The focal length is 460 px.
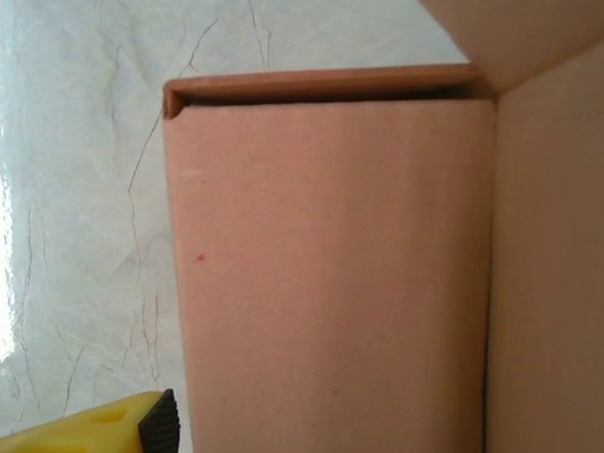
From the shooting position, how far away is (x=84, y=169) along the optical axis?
0.148 metres

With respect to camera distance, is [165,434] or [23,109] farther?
[23,109]

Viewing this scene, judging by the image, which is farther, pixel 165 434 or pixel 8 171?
pixel 8 171

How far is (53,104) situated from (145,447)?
113mm

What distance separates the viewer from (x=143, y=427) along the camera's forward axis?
0.246 feet

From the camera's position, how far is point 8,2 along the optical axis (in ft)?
0.455

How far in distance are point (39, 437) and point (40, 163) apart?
0.335 feet

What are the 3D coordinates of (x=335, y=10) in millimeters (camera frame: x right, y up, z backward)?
(11, 70, -151)

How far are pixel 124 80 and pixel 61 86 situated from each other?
19mm

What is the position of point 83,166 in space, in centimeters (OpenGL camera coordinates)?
(-7.0, 1.9, -14.8)

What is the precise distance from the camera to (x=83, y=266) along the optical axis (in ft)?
0.500

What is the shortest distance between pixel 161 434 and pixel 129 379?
8.5 cm

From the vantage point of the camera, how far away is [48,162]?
14.6 cm

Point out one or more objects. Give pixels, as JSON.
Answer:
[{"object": "box wall", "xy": [328, 310]}]

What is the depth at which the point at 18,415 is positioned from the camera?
6.16 inches

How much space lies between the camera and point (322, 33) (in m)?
0.151

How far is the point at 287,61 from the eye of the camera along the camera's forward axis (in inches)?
5.95
